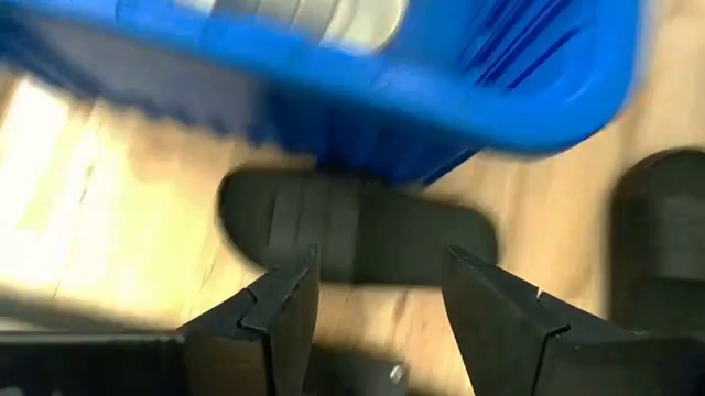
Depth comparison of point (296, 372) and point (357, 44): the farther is point (357, 44).
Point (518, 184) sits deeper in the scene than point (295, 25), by 10cm.
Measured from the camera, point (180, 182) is 32cm away.
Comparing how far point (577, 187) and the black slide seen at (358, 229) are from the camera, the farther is point (577, 187).
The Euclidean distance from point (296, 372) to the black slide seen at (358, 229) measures 21cm.
